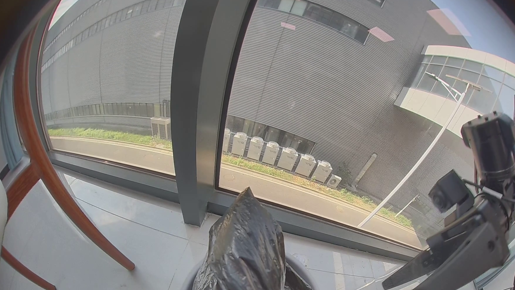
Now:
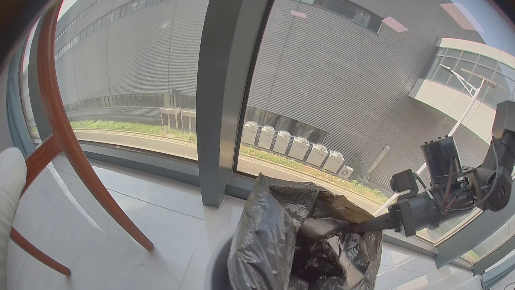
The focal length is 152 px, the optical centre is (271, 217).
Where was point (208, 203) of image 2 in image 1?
[189, 221]
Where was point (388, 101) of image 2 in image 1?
[374, 109]
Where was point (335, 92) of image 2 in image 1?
[319, 102]
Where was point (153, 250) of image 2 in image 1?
[135, 270]
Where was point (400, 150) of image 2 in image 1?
[389, 159]
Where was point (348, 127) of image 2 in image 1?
[333, 138]
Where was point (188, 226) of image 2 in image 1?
[171, 244]
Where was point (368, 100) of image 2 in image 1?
[354, 109]
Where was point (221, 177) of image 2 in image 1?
[202, 194]
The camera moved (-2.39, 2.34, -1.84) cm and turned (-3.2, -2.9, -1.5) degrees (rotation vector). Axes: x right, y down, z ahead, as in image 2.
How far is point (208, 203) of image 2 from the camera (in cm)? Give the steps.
In image 1: (189, 221)
Lens distortion: too large to triangulate
Estimated depth ~ 50.7 cm
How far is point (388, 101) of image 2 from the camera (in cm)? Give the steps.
In image 1: (374, 109)
Lens distortion: too large to triangulate
Estimated depth ~ 30.8 cm
